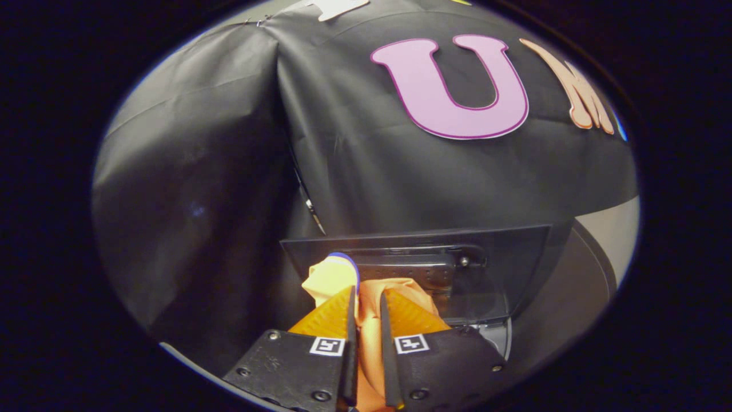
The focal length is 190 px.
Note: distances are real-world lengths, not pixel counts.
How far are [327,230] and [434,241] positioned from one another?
30.6 centimetres

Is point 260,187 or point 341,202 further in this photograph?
point 341,202

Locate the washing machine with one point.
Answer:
(496, 335)

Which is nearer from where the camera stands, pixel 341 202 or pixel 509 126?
pixel 509 126

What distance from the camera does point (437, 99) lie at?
286 mm

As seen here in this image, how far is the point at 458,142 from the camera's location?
0.321 meters

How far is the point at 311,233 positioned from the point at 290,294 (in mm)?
166

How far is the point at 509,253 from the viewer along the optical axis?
0.174 metres

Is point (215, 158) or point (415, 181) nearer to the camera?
point (215, 158)

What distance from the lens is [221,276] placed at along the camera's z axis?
0.214m

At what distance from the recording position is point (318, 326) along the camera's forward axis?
0.261 feet

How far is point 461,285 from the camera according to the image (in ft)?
0.683

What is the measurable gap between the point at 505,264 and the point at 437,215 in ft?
0.768

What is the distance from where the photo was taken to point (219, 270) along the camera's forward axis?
21.3 centimetres

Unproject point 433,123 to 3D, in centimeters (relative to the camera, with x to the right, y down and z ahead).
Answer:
(12.6, -20.5, 32.0)

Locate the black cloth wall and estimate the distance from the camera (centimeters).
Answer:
(229, 142), 21.6 centimeters

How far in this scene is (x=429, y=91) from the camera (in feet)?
0.921

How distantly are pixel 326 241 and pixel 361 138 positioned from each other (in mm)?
273

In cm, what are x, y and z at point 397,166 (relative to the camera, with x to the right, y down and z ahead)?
(5.7, -11.6, 39.1)
